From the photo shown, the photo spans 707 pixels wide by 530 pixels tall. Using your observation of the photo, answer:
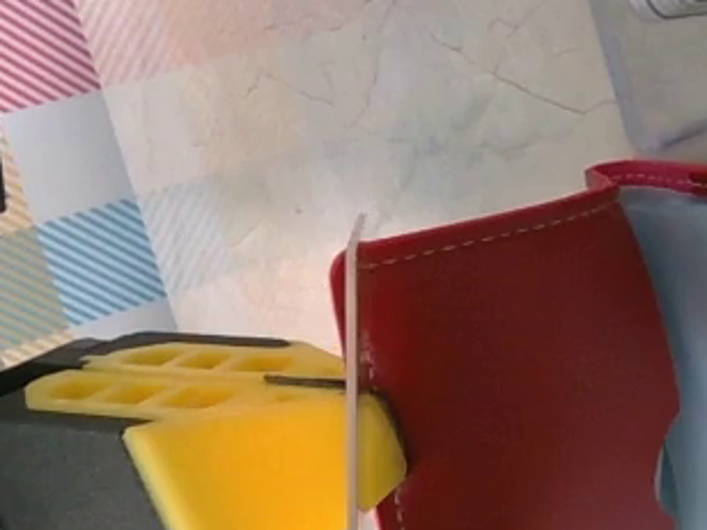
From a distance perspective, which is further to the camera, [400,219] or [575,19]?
[400,219]

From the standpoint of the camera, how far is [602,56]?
17.2 cm

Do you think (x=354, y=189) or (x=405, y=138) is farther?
(x=354, y=189)

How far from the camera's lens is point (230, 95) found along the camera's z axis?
0.39 meters

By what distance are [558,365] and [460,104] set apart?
0.313 feet

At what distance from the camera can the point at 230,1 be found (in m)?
0.35

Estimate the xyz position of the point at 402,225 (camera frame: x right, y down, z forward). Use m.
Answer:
(0.015, -0.011, 0.274)

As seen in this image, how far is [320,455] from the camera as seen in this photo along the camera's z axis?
0.439 feet

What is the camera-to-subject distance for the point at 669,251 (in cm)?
15.3

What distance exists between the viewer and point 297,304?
39.4cm

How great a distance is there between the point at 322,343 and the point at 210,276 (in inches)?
6.92

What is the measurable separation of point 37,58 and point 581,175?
2.020 ft

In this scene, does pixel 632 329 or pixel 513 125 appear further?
pixel 513 125

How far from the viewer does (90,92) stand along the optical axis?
729 mm

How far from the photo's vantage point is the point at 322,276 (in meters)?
0.35

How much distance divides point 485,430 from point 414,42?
12.5cm

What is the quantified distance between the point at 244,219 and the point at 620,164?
279mm

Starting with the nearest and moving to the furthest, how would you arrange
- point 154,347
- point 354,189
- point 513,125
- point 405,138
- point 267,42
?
point 154,347 → point 513,125 → point 405,138 → point 354,189 → point 267,42

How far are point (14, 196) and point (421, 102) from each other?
1.806 ft

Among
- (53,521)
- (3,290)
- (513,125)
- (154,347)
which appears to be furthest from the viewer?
(3,290)

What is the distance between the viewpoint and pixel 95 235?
0.74 metres

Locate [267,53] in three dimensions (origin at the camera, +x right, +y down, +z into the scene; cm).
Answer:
(-3.1, -7.5, 33.5)

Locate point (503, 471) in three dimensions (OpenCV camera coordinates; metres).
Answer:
(0.024, 0.033, 0.142)
